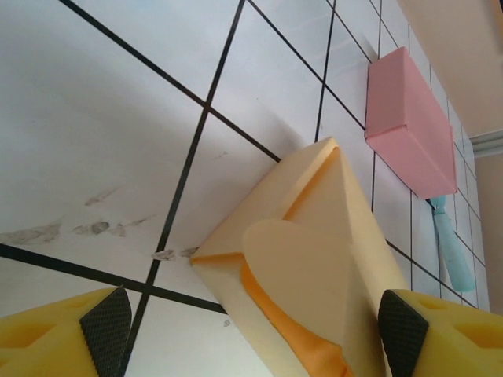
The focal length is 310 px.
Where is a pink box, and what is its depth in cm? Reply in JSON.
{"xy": [407, 127], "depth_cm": 28.8}
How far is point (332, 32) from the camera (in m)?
0.303
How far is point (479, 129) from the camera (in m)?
0.740
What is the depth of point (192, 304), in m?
0.147
